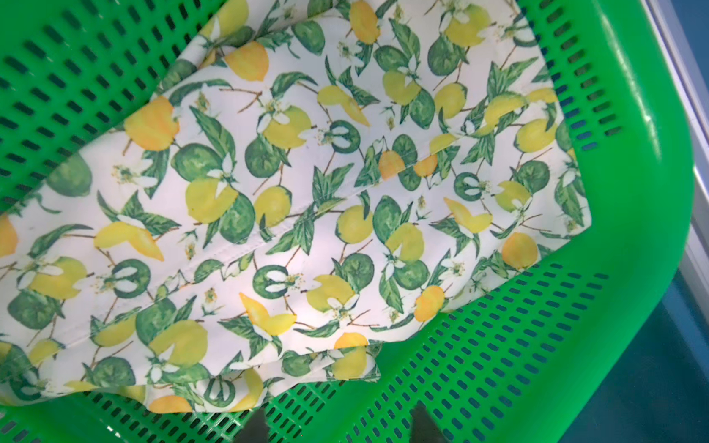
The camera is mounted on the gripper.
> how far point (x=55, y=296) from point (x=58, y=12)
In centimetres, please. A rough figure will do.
12 centimetres
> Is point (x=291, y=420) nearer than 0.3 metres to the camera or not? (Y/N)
Y
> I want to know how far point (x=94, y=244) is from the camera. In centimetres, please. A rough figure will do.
14 centimetres
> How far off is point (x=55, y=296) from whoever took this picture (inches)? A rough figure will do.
5 inches
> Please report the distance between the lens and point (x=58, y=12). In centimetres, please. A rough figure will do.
11 centimetres
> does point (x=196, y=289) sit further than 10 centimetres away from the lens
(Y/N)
Y
